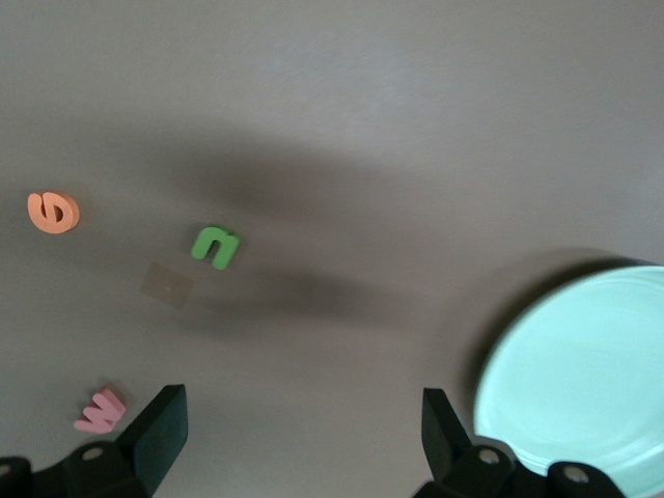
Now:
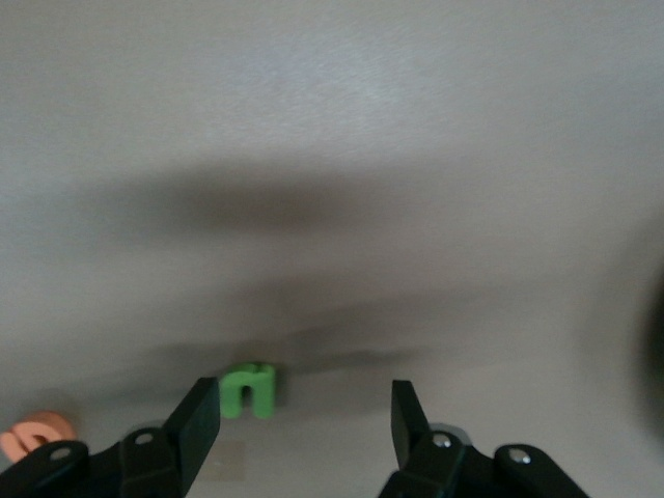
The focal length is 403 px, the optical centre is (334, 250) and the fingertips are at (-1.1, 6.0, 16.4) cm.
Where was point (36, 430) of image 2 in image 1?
[58, 202]
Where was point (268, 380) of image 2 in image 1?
[233, 243]
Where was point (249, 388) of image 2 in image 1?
[218, 242]
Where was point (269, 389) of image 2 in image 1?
[230, 250]
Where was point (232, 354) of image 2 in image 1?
[217, 216]
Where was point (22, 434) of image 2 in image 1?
[46, 200]
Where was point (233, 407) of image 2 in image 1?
[202, 251]
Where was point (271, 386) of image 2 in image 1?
[233, 249]
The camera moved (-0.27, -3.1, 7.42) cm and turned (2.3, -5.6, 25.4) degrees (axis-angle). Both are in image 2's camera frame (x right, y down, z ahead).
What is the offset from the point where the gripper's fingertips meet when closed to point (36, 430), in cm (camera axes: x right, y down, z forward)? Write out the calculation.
In image 1: (58, 202)
Lens distortion: small
With the camera's turn undone = (58, 202) rotated by (-2.3, 5.6, -25.4) degrees = (120, 328)
Disparity in y = 328 - 430 = -102 px
Pixels from centre = 328 - 250 = 78 px
Depth = (focal length * move down - pixels from centre * move ahead) / disparity = (403 * (-3.1) - 78 * 7.42) / (-102) = (-1249.3 - 578.76) / (-102) = -1828.06 / (-102) = 17.9 cm
Right of the camera: about -13.4 cm
Down from the camera: about 8.1 cm
Offset = (right, down, depth) - fingertips = (-13.4, 8.1, 17.9) - (-1.1, 6.0, 16.4) = (-12.3, 2.1, 1.5) cm
Is that point where the fingertips would close? no
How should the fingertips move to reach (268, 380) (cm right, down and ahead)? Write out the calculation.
In image 1: (233, 243)
Lens distortion: small
With the camera's turn undone = (233, 243) rotated by (-2.3, 5.6, -25.4) degrees = (283, 293)
Disparity in y = 293 - 380 = -87 px
Pixels from centre = 293 - 250 = 43 px
Depth = (focal length * move down - pixels from centre * move ahead) / disparity = (403 * (-3.1) - 43 * 7.42) / (-87) = (-1249.3 - 319.06) / (-87) = -1568.36 / (-87) = 18.0 cm
Right of the camera = (x - centre x) * depth / focal length = (268 - 334) * 18.0 / 403 = -2.9 cm
Down from the camera = (y - centre y) * depth / focal length = (380 - 250) * 18.0 / 403 = 5.8 cm
Offset = (right, down, depth) - fingertips = (-2.9, 5.8, 18.0) - (-1.1, 6.0, 16.4) = (-1.8, -0.2, 1.6) cm
Is that point where the fingertips would close? no
